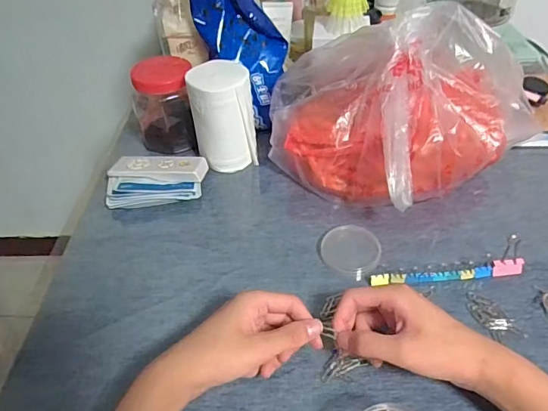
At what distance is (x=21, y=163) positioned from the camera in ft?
5.245

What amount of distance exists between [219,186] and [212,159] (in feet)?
0.141

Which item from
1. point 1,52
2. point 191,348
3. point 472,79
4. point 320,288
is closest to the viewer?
point 191,348

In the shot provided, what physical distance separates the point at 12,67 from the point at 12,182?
39.5cm

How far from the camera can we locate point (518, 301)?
0.466 metres

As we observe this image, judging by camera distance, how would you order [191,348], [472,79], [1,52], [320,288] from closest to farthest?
[191,348] < [320,288] < [472,79] < [1,52]

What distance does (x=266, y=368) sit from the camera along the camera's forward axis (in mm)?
400

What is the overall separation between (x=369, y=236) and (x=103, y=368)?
321 mm

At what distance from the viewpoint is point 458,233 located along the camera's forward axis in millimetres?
545

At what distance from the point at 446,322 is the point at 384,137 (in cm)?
21.7

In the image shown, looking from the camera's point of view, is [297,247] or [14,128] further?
[14,128]

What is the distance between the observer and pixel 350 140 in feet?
1.829

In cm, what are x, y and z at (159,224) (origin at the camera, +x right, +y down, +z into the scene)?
(-14.9, 2.4, 57.9)

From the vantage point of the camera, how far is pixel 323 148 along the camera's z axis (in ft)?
1.868

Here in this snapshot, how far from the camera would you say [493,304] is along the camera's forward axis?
46.6 cm

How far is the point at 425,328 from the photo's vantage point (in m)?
0.374

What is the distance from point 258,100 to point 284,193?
0.165 m

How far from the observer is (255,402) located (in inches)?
15.93

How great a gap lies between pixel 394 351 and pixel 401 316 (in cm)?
3.3

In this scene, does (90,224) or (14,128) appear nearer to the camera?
(90,224)

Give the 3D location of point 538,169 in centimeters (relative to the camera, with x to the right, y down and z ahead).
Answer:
(37.2, -5.1, 62.8)

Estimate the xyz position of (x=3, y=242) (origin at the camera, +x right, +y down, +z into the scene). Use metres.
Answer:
(-0.947, 0.128, 1.562)

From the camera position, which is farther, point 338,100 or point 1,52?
point 1,52
